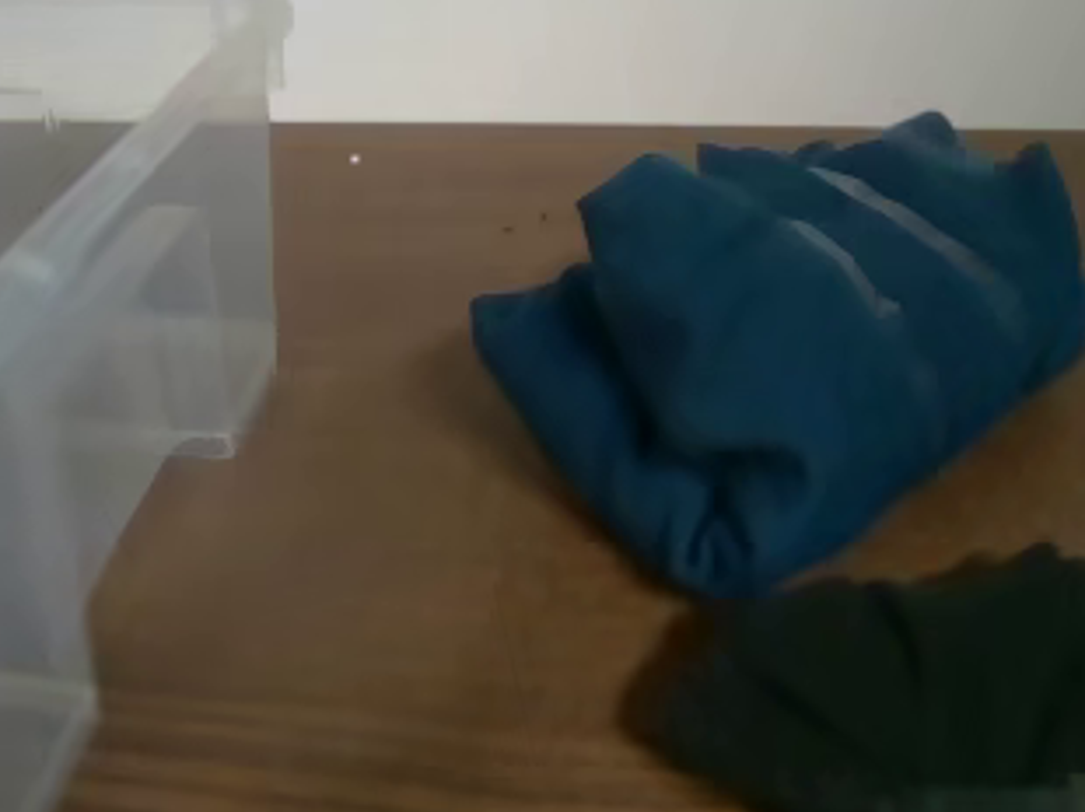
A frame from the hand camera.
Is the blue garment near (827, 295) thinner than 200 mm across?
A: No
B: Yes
B
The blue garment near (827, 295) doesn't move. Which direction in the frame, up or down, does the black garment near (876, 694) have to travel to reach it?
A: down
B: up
B
